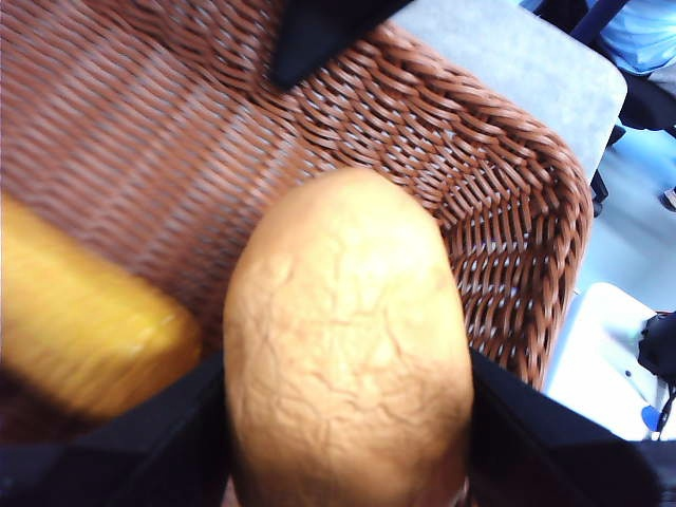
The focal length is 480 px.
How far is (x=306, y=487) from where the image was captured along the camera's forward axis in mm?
113

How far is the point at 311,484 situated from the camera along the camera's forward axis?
11.2 cm

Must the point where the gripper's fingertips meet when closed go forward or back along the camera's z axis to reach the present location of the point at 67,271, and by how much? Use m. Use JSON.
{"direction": "forward", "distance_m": 0.039}

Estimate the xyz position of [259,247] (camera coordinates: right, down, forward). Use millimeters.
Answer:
(-22, -2, 124)

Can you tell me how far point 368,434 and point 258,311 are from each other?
1.52 inches

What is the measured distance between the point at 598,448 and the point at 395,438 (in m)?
0.04

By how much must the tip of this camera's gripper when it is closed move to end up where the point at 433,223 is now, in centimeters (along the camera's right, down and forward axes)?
(2.5, -3.6, 0.2)

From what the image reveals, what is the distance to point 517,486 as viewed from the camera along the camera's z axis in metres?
0.11

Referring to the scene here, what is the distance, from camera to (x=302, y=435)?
4.33 inches

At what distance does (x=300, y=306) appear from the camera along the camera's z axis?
0.11 meters

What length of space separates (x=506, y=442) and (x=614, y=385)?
33.9 centimetres

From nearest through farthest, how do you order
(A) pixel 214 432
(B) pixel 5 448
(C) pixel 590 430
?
(B) pixel 5 448, (C) pixel 590 430, (A) pixel 214 432

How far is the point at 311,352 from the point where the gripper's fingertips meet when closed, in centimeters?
2.4

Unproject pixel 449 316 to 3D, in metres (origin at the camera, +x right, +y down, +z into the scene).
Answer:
(0.026, 0.016, 0.123)

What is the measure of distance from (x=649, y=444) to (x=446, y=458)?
0.175ft

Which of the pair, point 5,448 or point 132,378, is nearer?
point 5,448

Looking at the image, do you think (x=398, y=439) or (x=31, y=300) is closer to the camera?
(x=398, y=439)

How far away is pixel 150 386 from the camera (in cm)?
10.8

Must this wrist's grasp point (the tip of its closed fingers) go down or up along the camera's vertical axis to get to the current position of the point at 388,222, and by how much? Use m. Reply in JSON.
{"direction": "up", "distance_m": 0.035}

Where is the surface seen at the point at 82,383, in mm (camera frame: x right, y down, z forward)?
(-87, 43, 159)

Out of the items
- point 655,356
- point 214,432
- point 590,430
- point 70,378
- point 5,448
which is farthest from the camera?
point 655,356

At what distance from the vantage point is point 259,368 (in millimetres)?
114

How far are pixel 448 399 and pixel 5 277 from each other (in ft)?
0.50

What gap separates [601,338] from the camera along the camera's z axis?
41.2cm

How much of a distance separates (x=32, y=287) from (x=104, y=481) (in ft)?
0.33

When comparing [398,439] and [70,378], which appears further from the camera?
[70,378]

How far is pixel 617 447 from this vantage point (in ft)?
0.28
